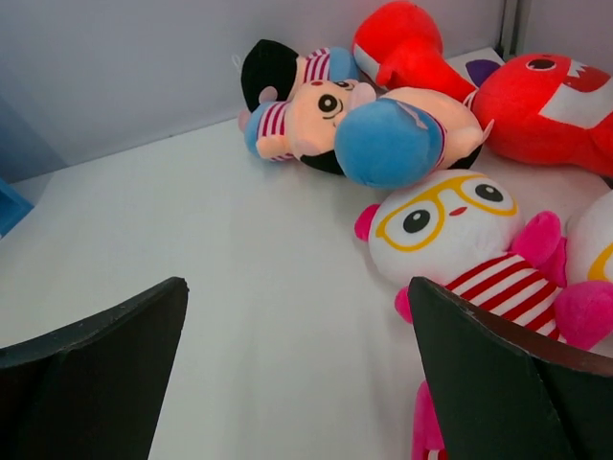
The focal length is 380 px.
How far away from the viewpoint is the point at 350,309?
13.66 inches

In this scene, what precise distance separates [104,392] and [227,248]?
0.352m

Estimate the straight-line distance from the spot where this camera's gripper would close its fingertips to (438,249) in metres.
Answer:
0.165

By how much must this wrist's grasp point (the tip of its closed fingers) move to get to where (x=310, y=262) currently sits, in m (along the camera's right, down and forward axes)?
(0.008, 0.010, 0.243)

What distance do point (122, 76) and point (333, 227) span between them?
431mm

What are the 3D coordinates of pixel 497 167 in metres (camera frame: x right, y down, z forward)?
(0.204, -0.070, 0.398)

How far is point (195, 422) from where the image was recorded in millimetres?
321

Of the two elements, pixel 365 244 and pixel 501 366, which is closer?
pixel 501 366

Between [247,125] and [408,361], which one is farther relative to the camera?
[247,125]

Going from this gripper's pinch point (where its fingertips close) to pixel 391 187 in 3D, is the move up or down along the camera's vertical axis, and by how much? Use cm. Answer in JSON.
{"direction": "up", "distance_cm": 5.7}

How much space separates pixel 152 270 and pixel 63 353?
39.6 cm

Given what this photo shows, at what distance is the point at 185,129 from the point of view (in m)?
0.661

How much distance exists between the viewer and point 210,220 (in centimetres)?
47.6

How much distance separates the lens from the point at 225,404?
0.324 meters

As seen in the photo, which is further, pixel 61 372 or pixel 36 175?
pixel 36 175

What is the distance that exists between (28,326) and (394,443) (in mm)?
439

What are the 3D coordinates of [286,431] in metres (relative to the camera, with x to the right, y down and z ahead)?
(-0.016, 0.158, 0.297)

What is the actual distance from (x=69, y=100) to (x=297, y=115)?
434 mm

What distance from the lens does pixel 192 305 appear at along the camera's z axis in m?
0.400

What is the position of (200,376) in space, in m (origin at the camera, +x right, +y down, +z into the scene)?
(-0.098, 0.133, 0.347)

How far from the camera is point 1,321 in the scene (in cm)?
46.6

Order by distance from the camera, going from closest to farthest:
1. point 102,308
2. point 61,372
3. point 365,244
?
point 61,372
point 365,244
point 102,308

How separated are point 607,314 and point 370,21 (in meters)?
0.444

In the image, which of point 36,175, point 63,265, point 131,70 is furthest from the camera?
point 36,175

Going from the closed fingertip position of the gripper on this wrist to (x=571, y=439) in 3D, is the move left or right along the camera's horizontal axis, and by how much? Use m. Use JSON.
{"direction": "right", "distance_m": 0.048}

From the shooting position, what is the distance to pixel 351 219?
0.411 m

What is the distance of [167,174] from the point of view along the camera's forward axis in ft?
1.859
